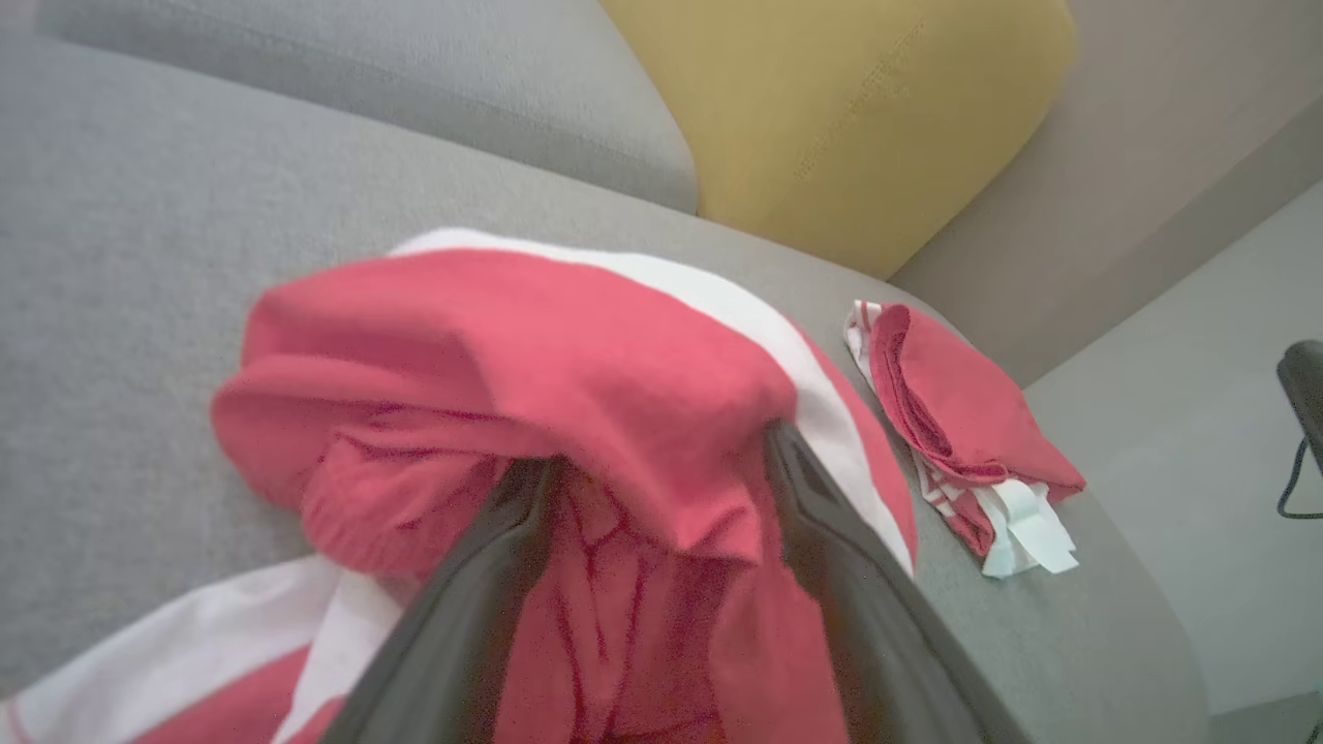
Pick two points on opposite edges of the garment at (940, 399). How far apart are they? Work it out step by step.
Physical size ≈ 19.0 cm
Opposite edges: (871, 303), (1063, 570)
Size in the image = √((1063 - 871)² + (570 - 303)²) = 329 px
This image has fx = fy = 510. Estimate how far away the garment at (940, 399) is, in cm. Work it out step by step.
Depth = focal length · physical size / size in the image = 510 · 19.0 / 329 = 29.5 cm
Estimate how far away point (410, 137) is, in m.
0.27
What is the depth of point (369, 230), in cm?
20.2
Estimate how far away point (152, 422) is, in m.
0.12
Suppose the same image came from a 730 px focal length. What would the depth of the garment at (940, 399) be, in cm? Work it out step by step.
Depth = focal length · physical size / size in the image = 730 · 19.0 / 329 = 42.2 cm
